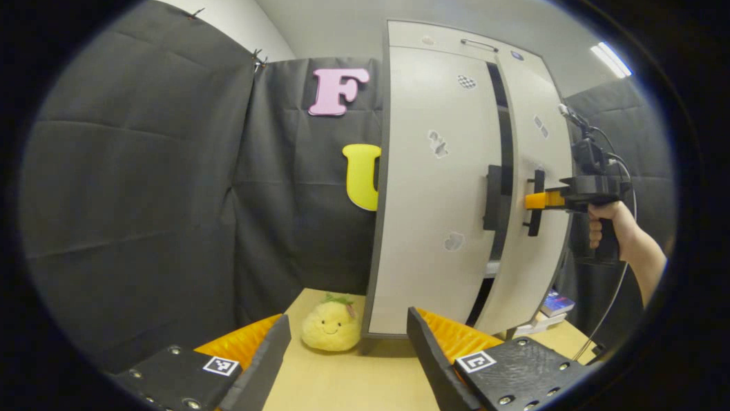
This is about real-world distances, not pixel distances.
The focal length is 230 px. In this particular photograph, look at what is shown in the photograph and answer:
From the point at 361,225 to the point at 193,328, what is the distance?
936 millimetres

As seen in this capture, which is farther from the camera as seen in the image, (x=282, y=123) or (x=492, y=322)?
(x=282, y=123)

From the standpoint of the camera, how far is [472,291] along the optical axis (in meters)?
0.47

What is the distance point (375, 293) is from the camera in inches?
18.83

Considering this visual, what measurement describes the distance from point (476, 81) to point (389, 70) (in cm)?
21.9

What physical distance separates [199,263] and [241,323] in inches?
22.84

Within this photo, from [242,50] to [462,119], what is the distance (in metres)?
1.21

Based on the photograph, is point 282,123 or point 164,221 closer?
point 164,221

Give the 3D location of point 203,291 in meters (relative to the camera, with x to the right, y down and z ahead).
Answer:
(-0.662, 0.412, 0.671)

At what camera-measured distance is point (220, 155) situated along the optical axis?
0.81 meters

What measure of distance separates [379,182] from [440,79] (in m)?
0.32

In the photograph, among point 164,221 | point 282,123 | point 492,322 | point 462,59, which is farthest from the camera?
point 282,123

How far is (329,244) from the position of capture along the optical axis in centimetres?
101.2

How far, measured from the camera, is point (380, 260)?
0.47 m

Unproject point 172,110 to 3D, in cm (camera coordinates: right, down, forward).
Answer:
(-67.7, -39.3, 48.7)

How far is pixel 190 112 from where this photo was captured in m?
0.58

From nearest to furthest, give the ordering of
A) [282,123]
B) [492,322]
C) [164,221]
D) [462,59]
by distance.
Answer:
[462,59] → [492,322] → [164,221] → [282,123]

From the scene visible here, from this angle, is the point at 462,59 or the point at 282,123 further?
the point at 282,123

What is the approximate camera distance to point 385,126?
43.2 centimetres

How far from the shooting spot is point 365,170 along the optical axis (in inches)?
37.97

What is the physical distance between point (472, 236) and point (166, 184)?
93.5cm

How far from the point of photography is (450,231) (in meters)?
0.45

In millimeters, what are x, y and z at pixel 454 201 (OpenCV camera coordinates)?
(193, -10, 445)
